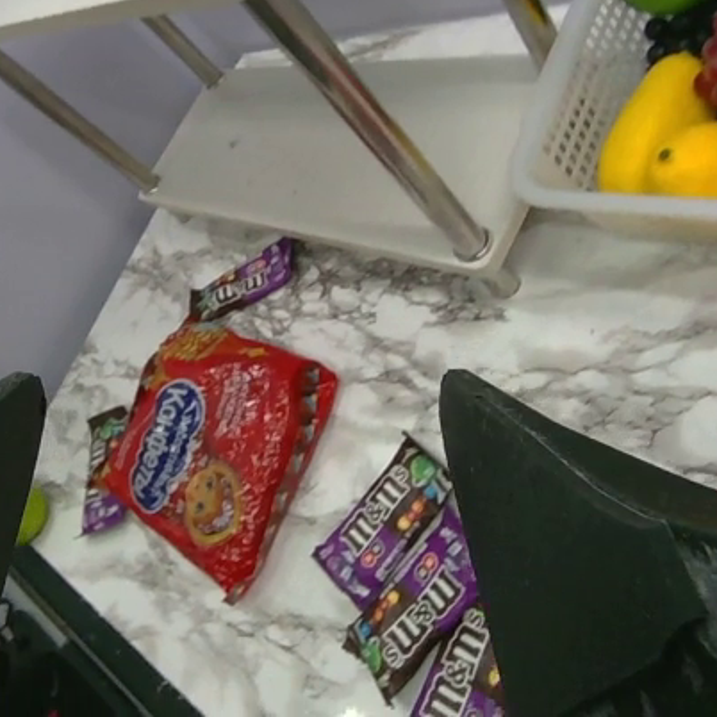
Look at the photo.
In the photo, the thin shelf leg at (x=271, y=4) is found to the right of the gripper.
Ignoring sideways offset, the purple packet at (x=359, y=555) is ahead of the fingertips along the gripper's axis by 10.2 cm.
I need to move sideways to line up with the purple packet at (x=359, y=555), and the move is 7.5 cm to the right.
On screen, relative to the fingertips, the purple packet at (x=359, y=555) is lower.
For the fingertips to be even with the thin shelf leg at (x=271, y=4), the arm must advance 25.2 cm.
